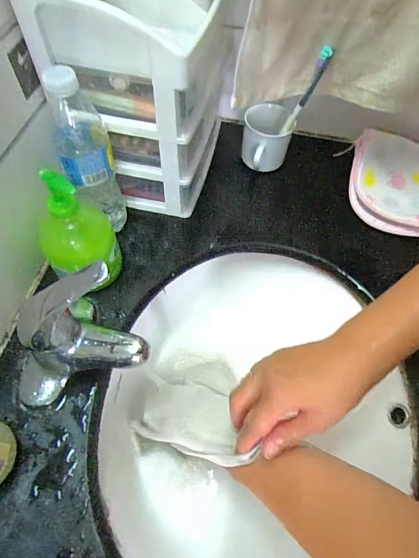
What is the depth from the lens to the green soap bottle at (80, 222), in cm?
39.9
